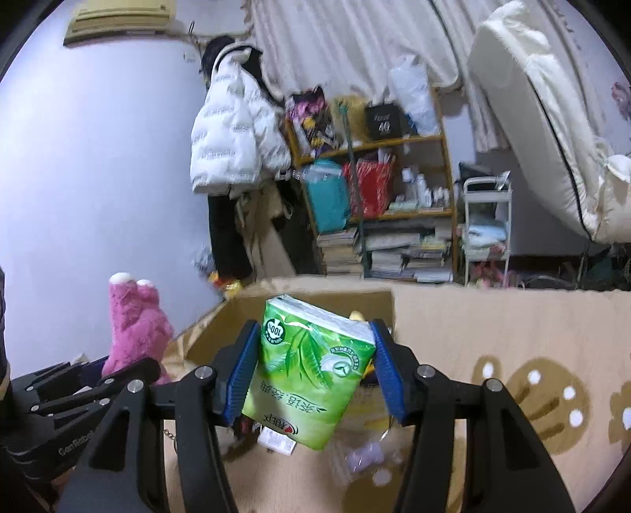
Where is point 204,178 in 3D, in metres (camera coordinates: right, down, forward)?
(-0.411, -0.312, 0.809)

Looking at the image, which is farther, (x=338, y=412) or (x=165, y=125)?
(x=165, y=125)

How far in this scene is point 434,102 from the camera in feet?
2.455

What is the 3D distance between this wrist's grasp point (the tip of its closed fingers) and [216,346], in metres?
0.253

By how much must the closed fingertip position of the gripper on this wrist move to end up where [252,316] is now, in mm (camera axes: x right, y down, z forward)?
(-101, 51, 249)

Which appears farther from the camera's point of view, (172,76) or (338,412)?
(172,76)

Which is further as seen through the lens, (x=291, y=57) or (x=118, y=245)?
(x=291, y=57)

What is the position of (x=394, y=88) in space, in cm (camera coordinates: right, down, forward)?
(34.4, -75.2, 81.7)

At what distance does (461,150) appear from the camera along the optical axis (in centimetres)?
97.5

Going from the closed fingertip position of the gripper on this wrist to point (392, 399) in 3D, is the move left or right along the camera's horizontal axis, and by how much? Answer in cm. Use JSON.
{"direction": "right", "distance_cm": 2.7}

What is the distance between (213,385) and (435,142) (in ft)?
4.281

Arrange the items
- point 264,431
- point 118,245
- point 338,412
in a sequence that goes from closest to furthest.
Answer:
1. point 338,412
2. point 264,431
3. point 118,245

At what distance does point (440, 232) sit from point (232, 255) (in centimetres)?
101.8

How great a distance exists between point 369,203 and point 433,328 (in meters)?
0.780

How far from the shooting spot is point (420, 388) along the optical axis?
71 mm

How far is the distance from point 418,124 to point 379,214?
448 millimetres

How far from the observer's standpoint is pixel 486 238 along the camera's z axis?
0.762 meters

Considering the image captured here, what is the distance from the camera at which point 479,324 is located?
333 millimetres

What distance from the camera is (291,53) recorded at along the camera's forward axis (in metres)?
1.013

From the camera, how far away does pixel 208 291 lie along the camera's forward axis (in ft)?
4.405

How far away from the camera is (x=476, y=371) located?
0.841 feet

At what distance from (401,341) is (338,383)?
30.0cm

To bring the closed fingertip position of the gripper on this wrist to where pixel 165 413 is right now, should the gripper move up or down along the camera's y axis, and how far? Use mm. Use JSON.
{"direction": "down", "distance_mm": 17}

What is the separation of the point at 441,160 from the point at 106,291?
177.8 cm

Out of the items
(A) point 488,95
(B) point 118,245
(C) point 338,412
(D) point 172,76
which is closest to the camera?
(C) point 338,412

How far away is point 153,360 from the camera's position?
0.433 feet

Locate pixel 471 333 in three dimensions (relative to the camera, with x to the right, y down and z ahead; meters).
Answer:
(0.254, 0.115, 0.324)
